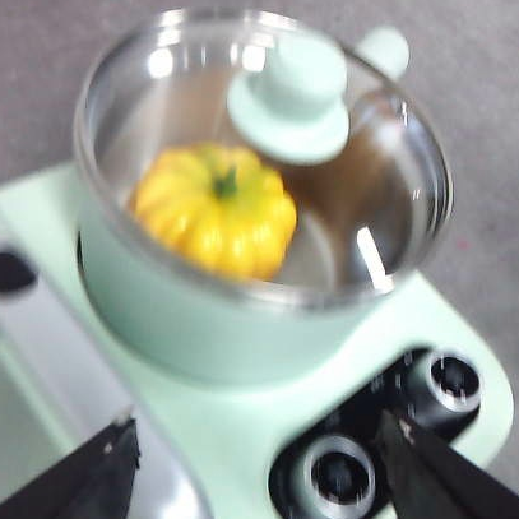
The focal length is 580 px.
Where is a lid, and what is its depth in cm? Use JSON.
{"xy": [254, 100], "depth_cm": 22.0}
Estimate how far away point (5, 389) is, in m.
0.215
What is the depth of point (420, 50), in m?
0.565
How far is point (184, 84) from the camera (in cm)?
27.6
